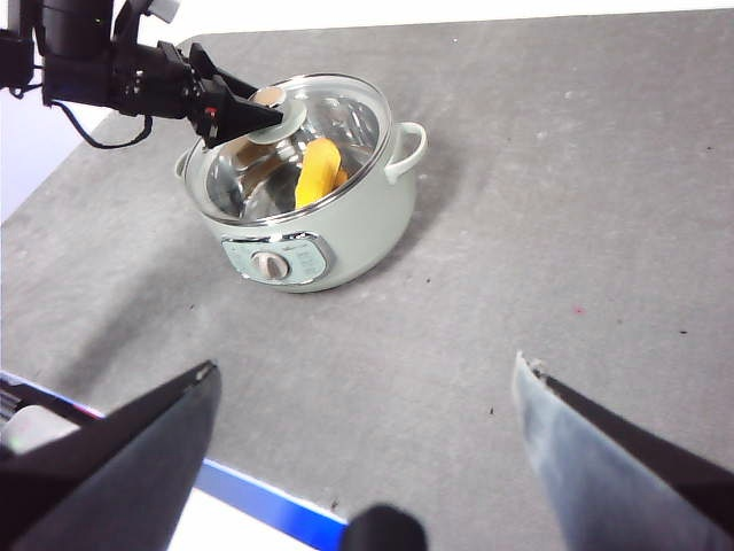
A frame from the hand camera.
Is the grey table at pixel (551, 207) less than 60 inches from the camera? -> yep
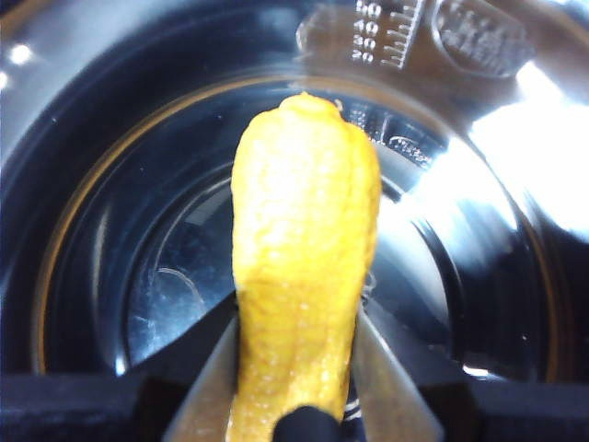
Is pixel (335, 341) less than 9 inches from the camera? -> yep
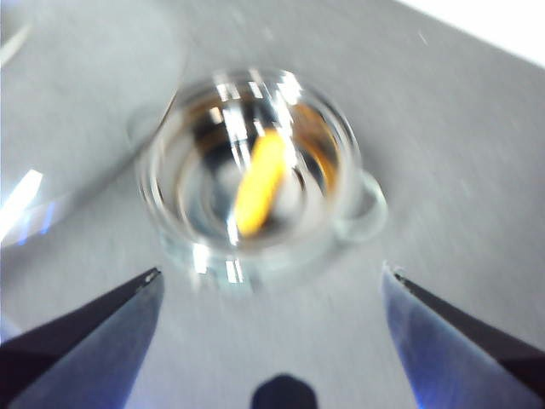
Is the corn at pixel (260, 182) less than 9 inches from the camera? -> nope
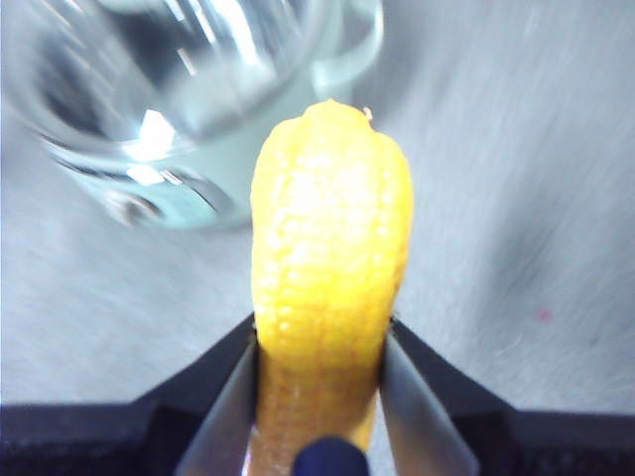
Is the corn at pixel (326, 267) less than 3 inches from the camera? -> nope
